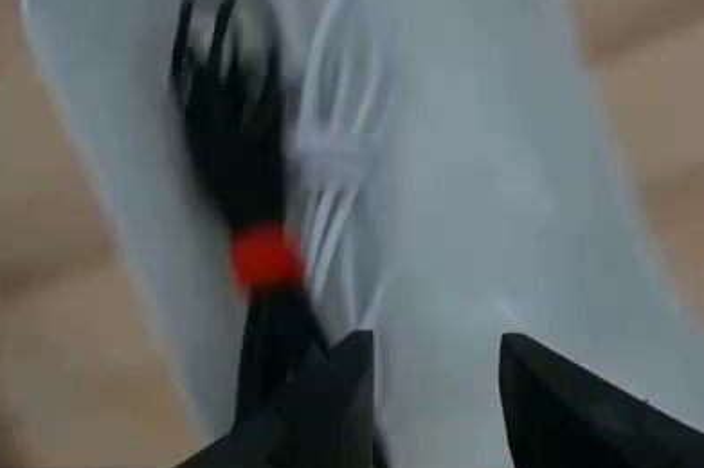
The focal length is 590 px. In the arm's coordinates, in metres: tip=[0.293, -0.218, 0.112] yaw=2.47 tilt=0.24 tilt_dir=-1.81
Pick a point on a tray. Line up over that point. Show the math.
Tray: at (533, 146)
Going straight down, the gripper lands at: (450, 271)
Error right in the image: about 0.031 m
Error up in the image: about 0.046 m
Image right, in the arm's axes = (cos(yaw), sin(yaw)) = (cos(2.47), sin(2.47)) = (-0.783, 0.622)
Image up, in the arm's axes = (-sin(yaw), cos(yaw)) = (-0.622, -0.783)
Move = error right * image right + error up * image up = 0.031 * (-0.783, 0.622) + 0.046 * (-0.622, -0.783) = (-0.053, -0.017) m
New position = tip + move = (0.293, -0.218) + (-0.053, -0.017) = (0.240, -0.235) m
Length of the move = sqrt((-0.053)^2 + (-0.017)^2) = 0.056 m
Already lined up (within 0.02 m)? 0.056 >= 0.02, so no
